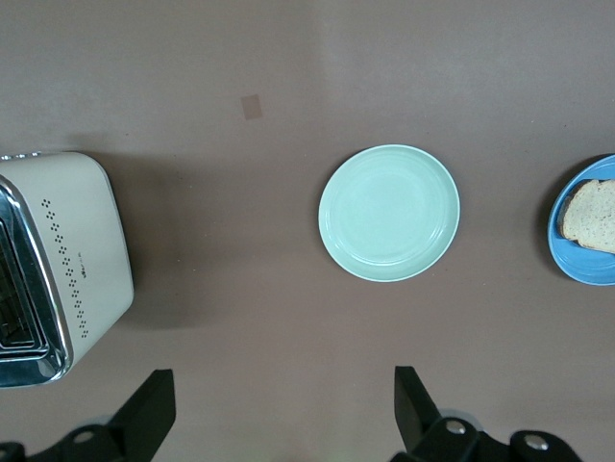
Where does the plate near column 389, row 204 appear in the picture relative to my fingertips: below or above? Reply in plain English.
The plate near column 389, row 204 appears above the fingertips in the picture.
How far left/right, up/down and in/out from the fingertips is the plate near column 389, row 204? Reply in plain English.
12.3 cm to the right, 7.3 cm up and 37.9 cm forward from the fingertips.
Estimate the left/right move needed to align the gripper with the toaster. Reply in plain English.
Estimate: 26.1 cm to the left.
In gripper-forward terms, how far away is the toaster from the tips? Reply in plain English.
About 24.4 cm.
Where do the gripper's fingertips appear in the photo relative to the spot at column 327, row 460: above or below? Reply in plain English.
The gripper's fingertips appear above the spot at column 327, row 460 in the photo.
